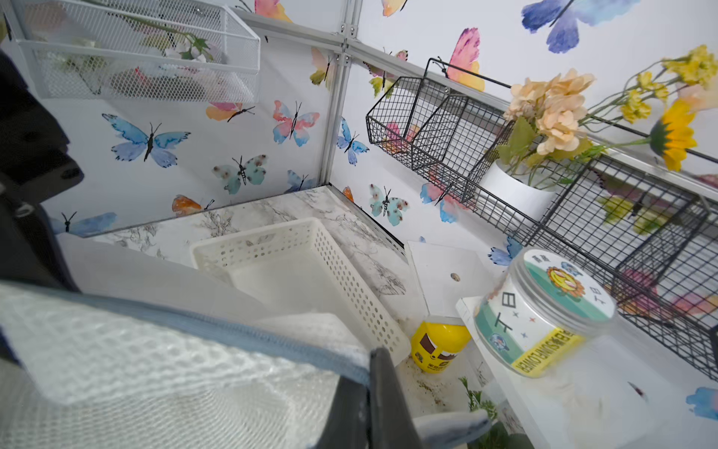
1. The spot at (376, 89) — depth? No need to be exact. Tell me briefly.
67 cm, roughly.
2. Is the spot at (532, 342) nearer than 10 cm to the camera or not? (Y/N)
N
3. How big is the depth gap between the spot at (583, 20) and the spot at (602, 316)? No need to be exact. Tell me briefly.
The spot at (583, 20) sits 17 cm further back.
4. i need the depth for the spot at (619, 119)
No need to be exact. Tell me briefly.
30 cm.
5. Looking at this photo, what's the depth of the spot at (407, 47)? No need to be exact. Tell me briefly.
Approximately 58 cm.
